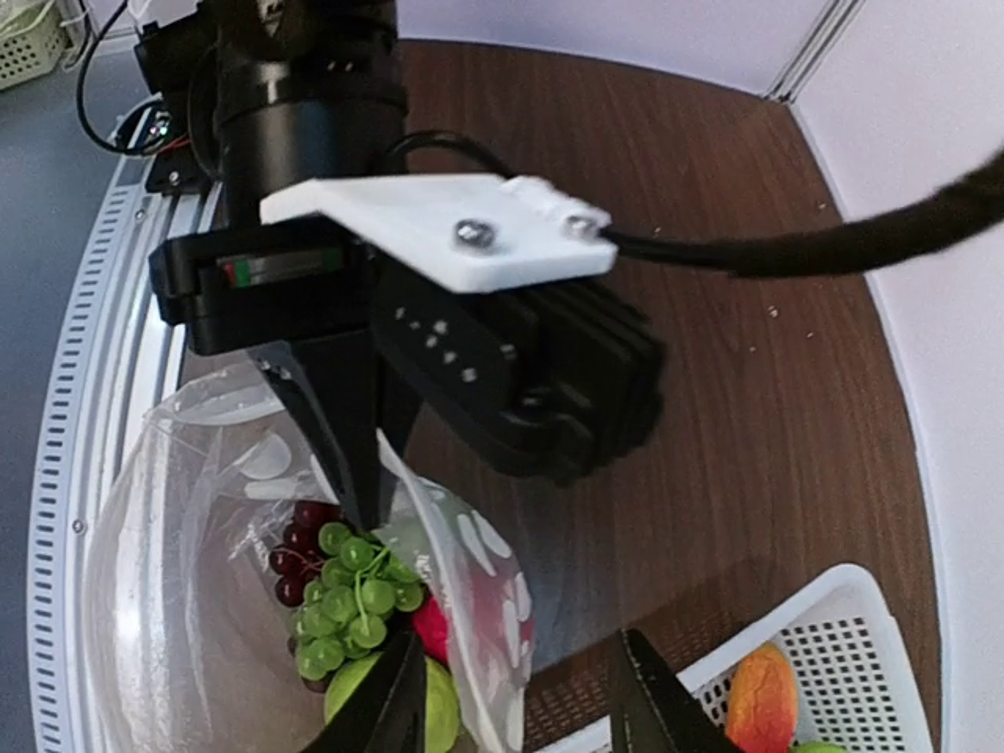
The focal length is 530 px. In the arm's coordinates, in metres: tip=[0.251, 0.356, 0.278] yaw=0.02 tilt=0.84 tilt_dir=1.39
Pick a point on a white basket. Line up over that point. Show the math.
White basket: pixel (835, 628)
Where the gripper would land: (442, 615)
Error right in the image ≈ 0.274 m
Error up in the image ≈ -0.037 m
Image right, in the arm's axes = (cos(yaw), sin(yaw)) = (cos(0.02), sin(0.02)) = (1.000, 0.020)
Image up, in the arm's axes = (-sin(yaw), cos(yaw)) = (-0.020, 1.000)
Move = error right × image right + error up × image up = 0.274 × (1.000, 0.020) + (-0.037) × (-0.020, 1.000) = (0.275, -0.032) m
Goal = tip + move = (0.251, 0.356) + (0.275, -0.032) = (0.526, 0.324) m
Distance to move = √(0.275² + (-0.032)²) = 0.277 m
Lined up before the move (within 0.02 m)? 0.277 ≥ 0.02, so no
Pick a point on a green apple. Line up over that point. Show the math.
Green apple: pixel (441, 694)
Where the gripper would land: (442, 615)
Error right in the image ≈ -0.002 m
Error up in the image ≈ -0.042 m
Image right, in the arm's axes = (cos(yaw), sin(yaw)) = (cos(0.02), sin(0.02)) = (1.000, 0.020)
Image up, in the arm's axes = (-sin(yaw), cos(yaw)) = (-0.020, 1.000)
Move = error right × image right + error up × image up = -0.002 × (1.000, 0.020) + (-0.042) × (-0.020, 1.000) = (-0.001, -0.042) m
Goal = tip + move = (0.251, 0.356) + (-0.001, -0.042) = (0.250, 0.314) m
Distance to move = √((-0.001)² + (-0.042)²) = 0.042 m
Lined up before the move (within 0.02 m)? 0.042 ≥ 0.02, so no
